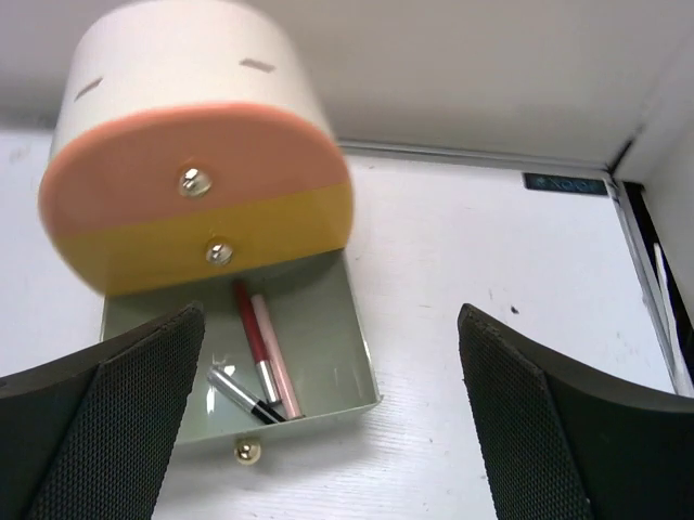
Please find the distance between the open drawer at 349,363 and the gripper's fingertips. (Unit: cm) 22.6 cm
